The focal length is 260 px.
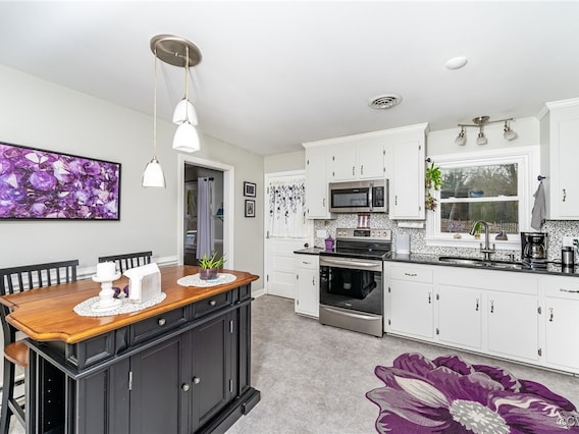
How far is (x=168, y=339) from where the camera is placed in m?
1.41

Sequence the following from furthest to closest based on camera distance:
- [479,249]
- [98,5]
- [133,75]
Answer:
[479,249]
[133,75]
[98,5]

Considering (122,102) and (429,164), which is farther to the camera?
(429,164)

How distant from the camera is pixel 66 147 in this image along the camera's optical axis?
7.69 feet

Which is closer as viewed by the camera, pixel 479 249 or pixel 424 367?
pixel 424 367

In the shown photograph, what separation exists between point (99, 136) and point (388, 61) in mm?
2682

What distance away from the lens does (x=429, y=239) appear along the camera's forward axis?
11.2 feet

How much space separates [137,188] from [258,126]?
1.57 m

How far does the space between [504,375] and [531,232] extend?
1.55 metres

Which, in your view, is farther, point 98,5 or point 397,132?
point 397,132

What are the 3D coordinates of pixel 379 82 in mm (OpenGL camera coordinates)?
(772, 1152, -2216)

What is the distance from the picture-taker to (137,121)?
9.42 ft

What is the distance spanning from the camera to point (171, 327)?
4.70ft

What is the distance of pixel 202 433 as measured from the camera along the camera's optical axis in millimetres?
1570

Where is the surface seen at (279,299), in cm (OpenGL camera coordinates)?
(-16, -141, -452)

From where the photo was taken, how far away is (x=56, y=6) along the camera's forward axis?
1.47 m

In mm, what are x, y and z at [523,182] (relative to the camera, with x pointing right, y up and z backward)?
(2701, 394, -2964)

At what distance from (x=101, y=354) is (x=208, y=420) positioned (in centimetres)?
92

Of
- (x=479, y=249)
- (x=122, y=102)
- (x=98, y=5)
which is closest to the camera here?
(x=98, y=5)

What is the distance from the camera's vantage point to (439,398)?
6.51 feet

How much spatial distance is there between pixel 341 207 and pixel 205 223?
2606 millimetres

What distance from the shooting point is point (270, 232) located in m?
4.73

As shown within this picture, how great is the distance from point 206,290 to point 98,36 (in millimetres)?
1748
